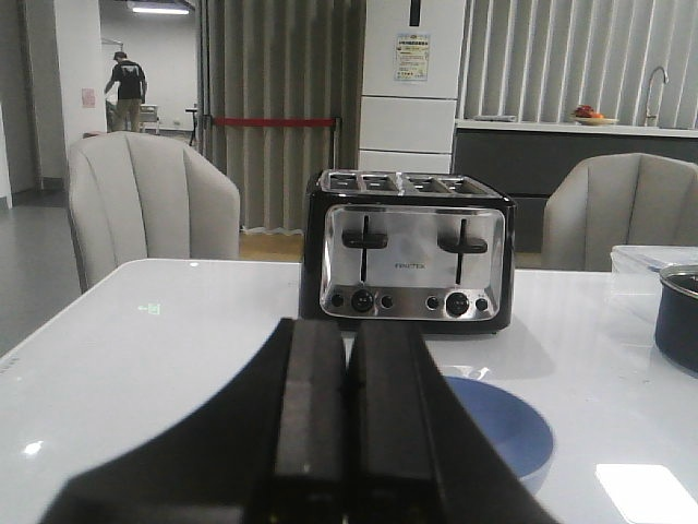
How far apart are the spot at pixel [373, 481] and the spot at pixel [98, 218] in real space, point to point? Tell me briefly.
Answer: Around 1435 millimetres.
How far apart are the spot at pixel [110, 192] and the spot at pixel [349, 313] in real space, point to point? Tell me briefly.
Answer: Around 1015 millimetres.
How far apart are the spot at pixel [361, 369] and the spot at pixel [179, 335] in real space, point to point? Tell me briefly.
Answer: Around 586 millimetres.
